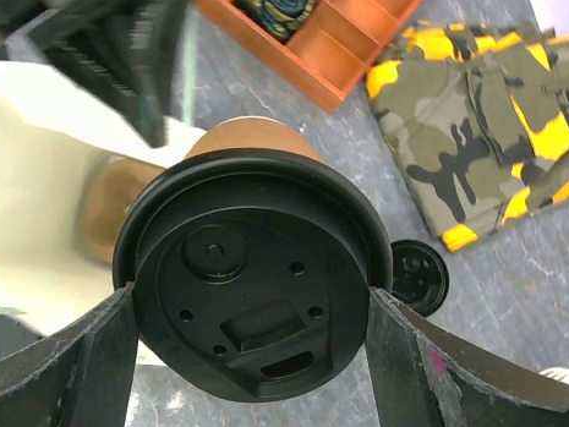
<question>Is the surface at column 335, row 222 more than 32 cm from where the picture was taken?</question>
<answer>No.</answer>
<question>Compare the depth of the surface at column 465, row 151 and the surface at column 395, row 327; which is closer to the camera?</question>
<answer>Looking at the surface at column 465, row 151 and the surface at column 395, row 327, the camera sits closer to the surface at column 395, row 327.</answer>
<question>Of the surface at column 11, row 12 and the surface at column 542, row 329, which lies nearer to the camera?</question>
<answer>Measured from the camera, the closer of the surface at column 11, row 12 and the surface at column 542, row 329 is the surface at column 11, row 12.</answer>
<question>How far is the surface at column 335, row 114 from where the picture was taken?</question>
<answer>The distance between the camera and the surface at column 335, row 114 comes out to 61.1 cm.</answer>
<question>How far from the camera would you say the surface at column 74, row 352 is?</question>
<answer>From the lens, the surface at column 74, row 352 is about 9.4 cm away.</answer>
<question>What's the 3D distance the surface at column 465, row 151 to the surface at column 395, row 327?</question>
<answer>In the real scene, the surface at column 465, row 151 and the surface at column 395, row 327 are separated by 52.7 cm, point to point.</answer>
